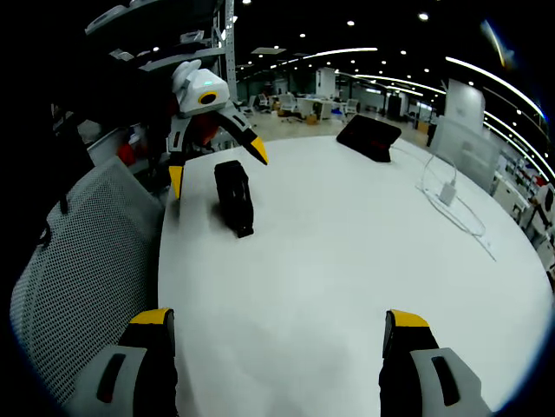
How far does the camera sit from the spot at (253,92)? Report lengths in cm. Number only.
471
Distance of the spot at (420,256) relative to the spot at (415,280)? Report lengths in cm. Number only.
5
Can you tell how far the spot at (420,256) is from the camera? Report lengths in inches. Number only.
8
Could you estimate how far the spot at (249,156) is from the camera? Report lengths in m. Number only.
0.48
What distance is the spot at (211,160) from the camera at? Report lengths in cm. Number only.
51
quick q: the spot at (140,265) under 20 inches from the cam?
Yes
